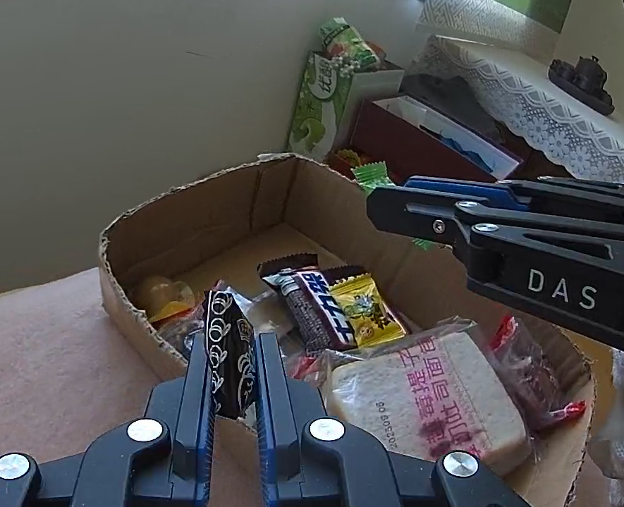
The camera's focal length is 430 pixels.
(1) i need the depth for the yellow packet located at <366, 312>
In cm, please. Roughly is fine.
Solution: approximately 25 centimetres
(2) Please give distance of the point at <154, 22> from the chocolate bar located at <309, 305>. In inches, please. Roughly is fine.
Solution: approximately 20 inches
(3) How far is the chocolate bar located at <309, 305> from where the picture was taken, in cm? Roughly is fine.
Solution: approximately 25 centimetres
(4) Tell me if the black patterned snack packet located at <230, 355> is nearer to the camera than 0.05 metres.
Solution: no
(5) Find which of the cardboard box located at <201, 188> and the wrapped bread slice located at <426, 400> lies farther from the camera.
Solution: the cardboard box
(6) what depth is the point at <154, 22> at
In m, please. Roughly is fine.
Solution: approximately 0.53 metres
